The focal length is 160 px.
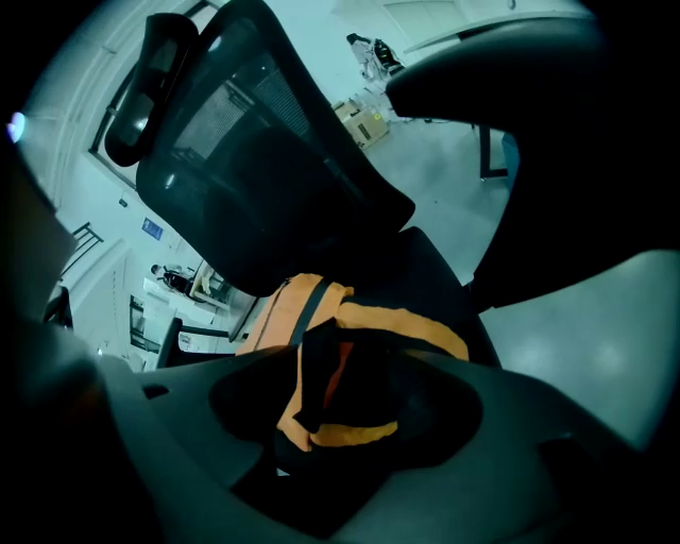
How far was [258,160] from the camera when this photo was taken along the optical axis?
222 mm

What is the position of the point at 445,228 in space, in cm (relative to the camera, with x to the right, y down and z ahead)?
(53.2, -20.1, 72.0)

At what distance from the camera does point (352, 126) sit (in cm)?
175.0

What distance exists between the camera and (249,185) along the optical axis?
249 millimetres

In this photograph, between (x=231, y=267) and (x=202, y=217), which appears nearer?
(x=202, y=217)

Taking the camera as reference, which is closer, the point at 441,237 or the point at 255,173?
the point at 255,173

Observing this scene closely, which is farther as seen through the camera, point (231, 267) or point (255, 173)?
point (231, 267)

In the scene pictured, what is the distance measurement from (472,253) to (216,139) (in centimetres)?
89.8

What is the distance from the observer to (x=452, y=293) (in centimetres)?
20.6

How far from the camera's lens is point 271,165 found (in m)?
0.227

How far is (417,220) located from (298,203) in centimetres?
80.9

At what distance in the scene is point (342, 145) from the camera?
204mm

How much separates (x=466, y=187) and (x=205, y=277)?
5.408 feet

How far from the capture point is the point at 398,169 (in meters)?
1.237

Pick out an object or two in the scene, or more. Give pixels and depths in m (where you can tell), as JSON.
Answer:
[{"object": "orange bag", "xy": [285, 320]}, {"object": "chair", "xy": [267, 150], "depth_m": 0.211}]

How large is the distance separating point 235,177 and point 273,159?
8.7cm

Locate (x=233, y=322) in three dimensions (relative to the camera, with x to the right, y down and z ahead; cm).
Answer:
(-58.8, 29.6, 75.5)

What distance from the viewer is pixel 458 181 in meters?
0.779
